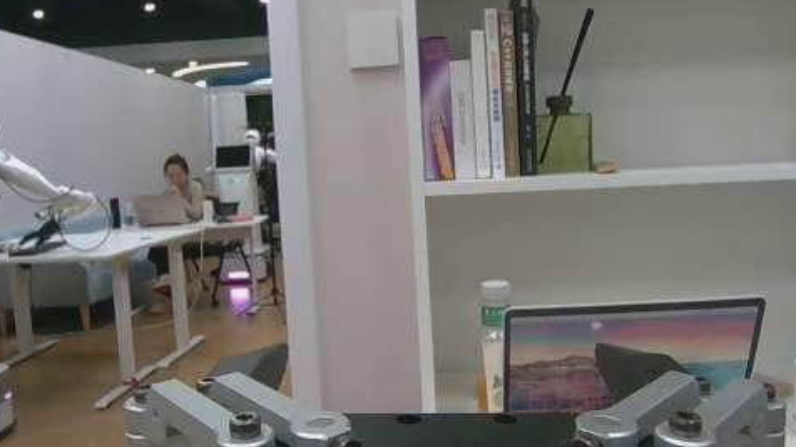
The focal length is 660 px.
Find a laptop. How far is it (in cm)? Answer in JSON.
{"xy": [704, 337], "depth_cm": 76.6}
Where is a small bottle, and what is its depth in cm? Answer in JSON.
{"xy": [494, 288], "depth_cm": 89.7}
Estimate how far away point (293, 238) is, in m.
1.159
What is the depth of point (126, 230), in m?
4.198
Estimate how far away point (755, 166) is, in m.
0.881
